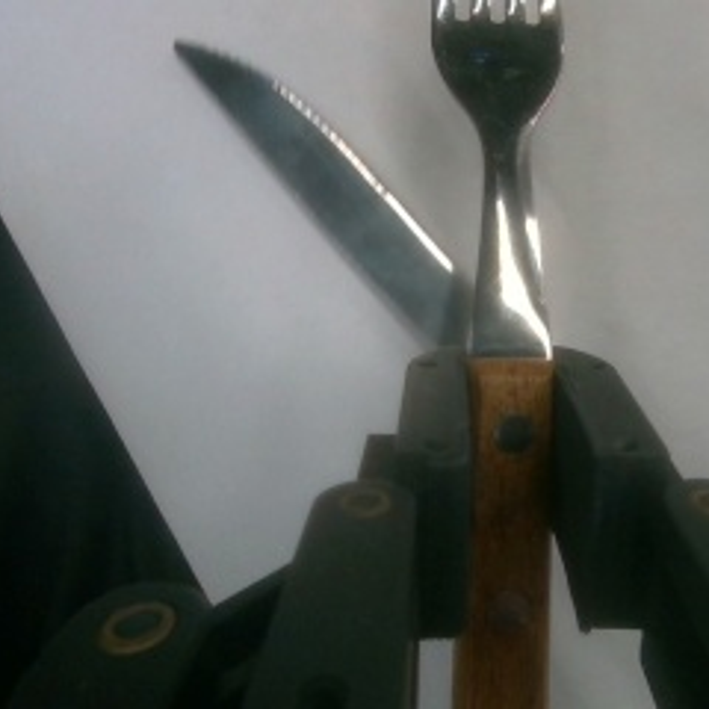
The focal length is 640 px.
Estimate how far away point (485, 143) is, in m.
0.094
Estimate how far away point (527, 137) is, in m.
0.094
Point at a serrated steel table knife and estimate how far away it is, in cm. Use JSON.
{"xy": [326, 199], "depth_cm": 13.4}
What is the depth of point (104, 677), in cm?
5.0
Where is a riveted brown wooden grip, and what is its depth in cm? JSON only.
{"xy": [509, 488], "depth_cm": 9.0}
